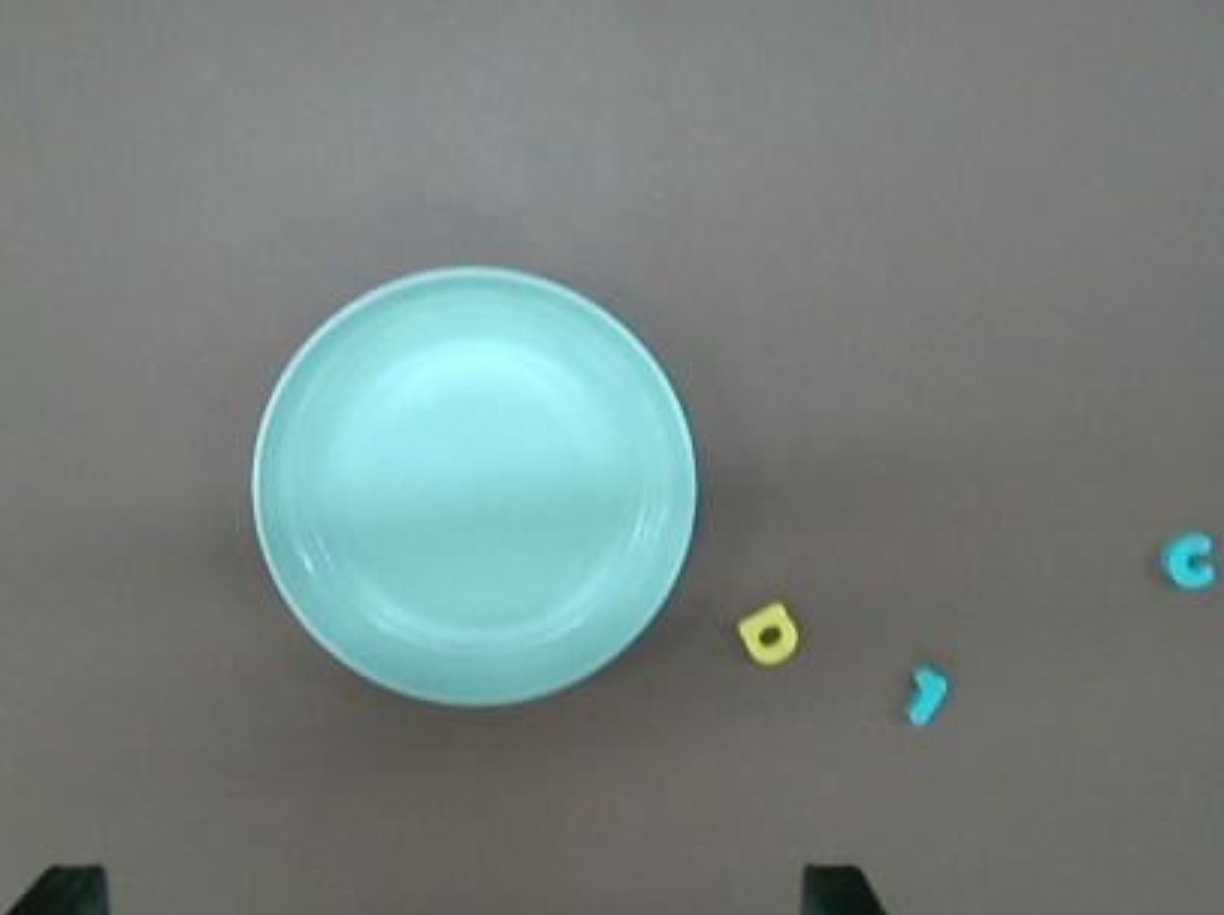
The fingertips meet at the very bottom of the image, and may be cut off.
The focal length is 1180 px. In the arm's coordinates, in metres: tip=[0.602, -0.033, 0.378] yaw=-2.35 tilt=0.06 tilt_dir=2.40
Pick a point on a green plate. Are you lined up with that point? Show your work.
Green plate: pixel (472, 451)
Where the gripper would land: (508, 457)
Gap right in the picture ≈ -0.017 m
Gap up in the picture ≈ 0.003 m
Picture right, in the arm's axes = (cos(yaw), sin(yaw)) = (cos(-2.35), sin(-2.35)) = (-0.703, -0.711)
Picture up, in the arm's axes = (-sin(yaw), cos(yaw)) = (0.711, -0.703)
Move = gap right × picture right + gap up × picture up = -0.017 × (-0.703, -0.711) + 0.003 × (0.711, -0.703) = (0.014, 0.010) m
Target = tip + move = (0.602, -0.033) + (0.014, 0.010) = (0.616, -0.023) m
Distance to move = √(0.014² + 0.010²) = 0.017 m
Lined up (within 0.02 m)? 0.017 < 0.02, so yes
